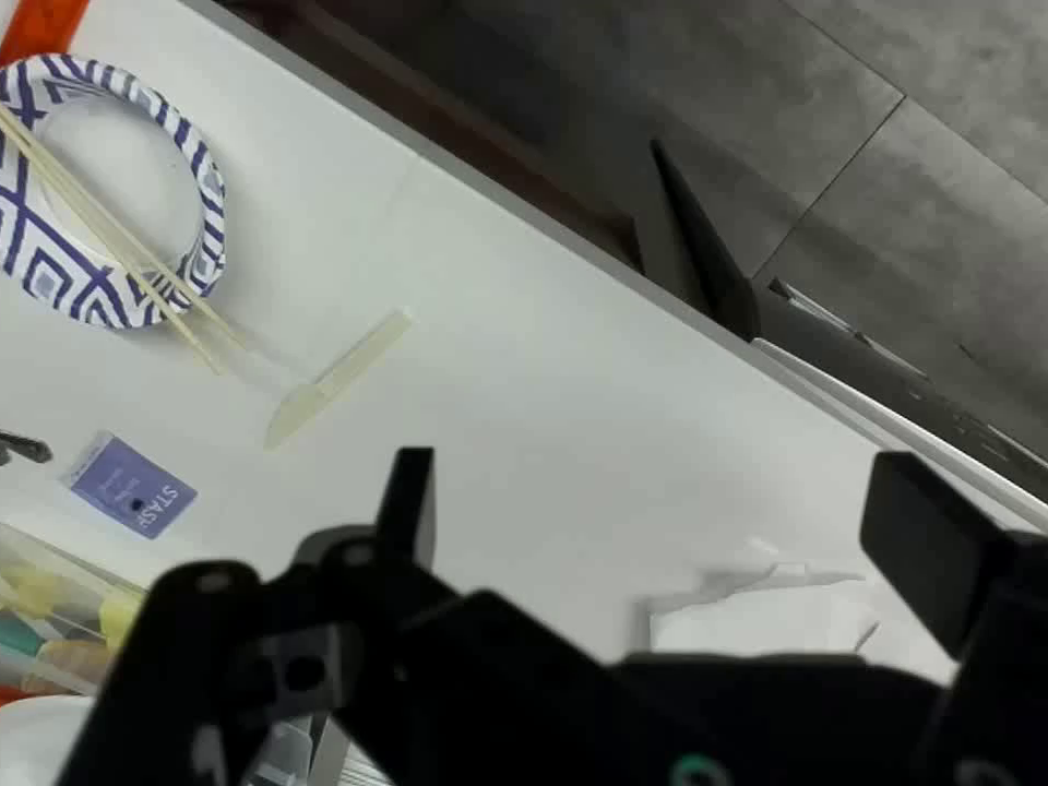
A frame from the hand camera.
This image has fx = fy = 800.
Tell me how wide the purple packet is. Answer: approx. 7.9 centimeters
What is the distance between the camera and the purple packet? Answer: approx. 57.9 centimeters
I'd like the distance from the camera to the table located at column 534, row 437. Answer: approx. 53.8 centimeters
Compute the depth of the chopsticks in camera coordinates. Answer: approx. 47.4 centimeters
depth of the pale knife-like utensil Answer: approx. 52.6 centimeters
